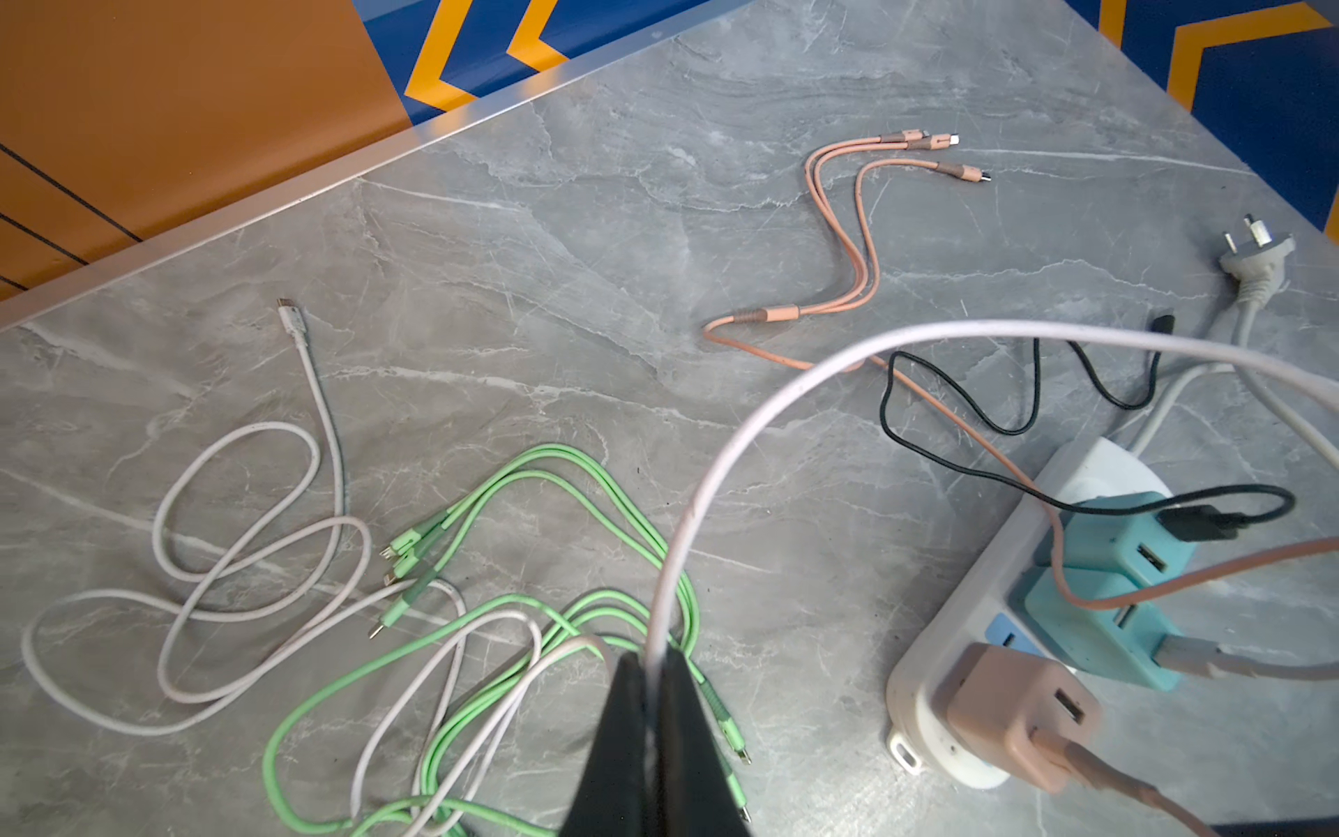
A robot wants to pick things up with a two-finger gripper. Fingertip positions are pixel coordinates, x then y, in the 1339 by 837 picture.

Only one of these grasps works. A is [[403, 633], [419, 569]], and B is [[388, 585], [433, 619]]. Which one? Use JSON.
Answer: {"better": "B", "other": "slips"}

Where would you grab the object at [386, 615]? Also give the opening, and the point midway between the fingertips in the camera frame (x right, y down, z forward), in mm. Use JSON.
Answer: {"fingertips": [[390, 580], [434, 621]], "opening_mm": 32, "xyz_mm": [-128, 94, 247]}

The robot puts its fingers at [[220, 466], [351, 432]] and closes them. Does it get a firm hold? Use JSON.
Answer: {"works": false, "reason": "finger_hits_object"}

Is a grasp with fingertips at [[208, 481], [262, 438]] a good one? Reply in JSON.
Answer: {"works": false, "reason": "too_narrow"}

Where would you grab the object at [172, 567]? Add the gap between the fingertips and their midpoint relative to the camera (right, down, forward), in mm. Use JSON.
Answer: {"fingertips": [[217, 534], [218, 418]], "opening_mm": 62, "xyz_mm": [-242, 34, 259]}

